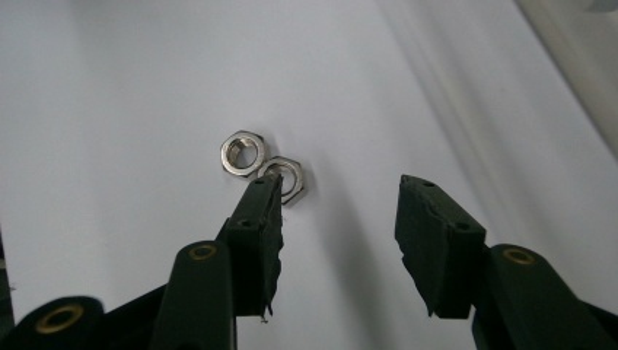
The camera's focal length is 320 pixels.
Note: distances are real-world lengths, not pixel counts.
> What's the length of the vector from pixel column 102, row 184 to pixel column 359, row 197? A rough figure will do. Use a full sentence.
From pixel column 102, row 184 to pixel column 359, row 197 it is 134 millimeters.
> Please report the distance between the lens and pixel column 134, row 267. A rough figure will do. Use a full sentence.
The z-distance from the camera to pixel column 134, row 267 is 155 millimeters.
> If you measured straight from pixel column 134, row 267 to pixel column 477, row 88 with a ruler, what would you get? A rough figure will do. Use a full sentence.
The Euclidean distance from pixel column 134, row 267 to pixel column 477, row 88 measures 190 millimeters.
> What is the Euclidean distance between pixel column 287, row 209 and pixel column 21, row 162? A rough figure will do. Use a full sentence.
The 3D distance between pixel column 287, row 209 and pixel column 21, row 162 comes to 154 millimeters.
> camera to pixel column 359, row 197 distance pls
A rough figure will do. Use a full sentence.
The range from the camera to pixel column 359, row 197 is 150 millimeters.
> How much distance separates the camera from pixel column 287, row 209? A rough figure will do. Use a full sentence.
In camera coordinates, pixel column 287, row 209 has a depth of 152 millimeters.
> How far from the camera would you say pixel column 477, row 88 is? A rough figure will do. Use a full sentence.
Relative to the camera, pixel column 477, row 88 sits at a depth of 155 millimeters.
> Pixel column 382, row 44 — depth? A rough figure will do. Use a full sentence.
The z-distance from the camera to pixel column 382, row 44 is 166 millimeters.
